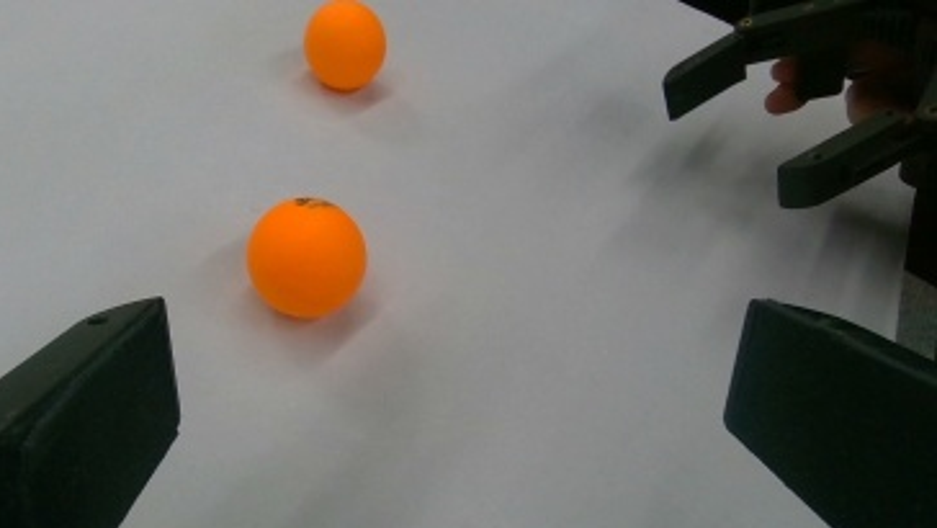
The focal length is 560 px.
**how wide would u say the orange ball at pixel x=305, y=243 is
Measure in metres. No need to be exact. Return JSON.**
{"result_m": 0.04}

